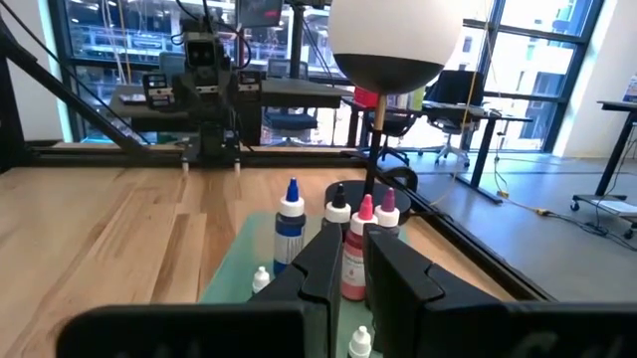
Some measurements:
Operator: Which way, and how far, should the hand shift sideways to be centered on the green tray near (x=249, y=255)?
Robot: That's 108 mm to the left.
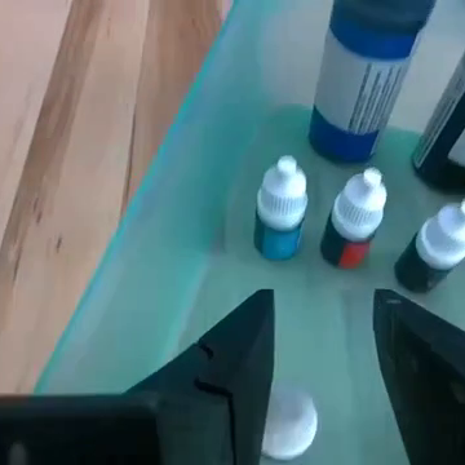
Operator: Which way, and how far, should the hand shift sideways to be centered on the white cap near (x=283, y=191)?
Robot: That's 12 mm to the left.
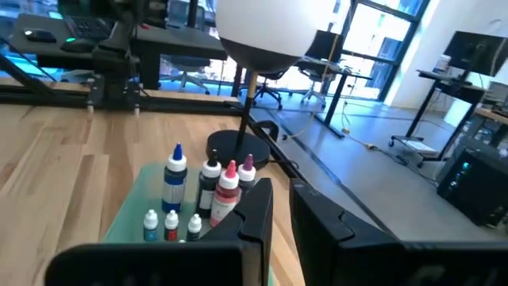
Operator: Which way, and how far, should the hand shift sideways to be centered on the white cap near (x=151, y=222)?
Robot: That's 154 mm to the left.
